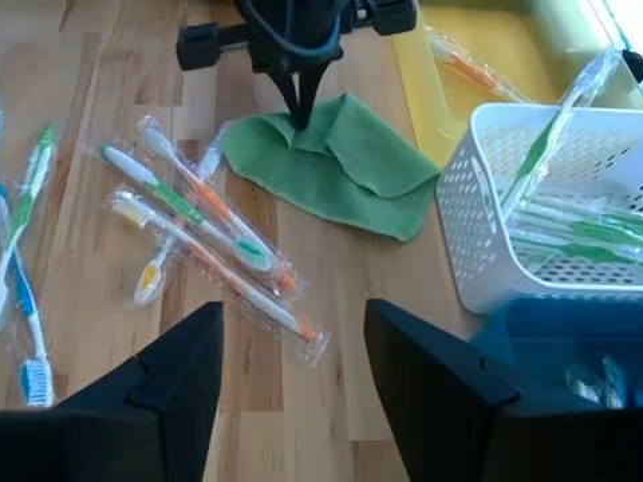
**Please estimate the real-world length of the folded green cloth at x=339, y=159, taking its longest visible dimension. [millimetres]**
178 millimetres

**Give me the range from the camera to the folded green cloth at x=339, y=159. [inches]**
15 inches

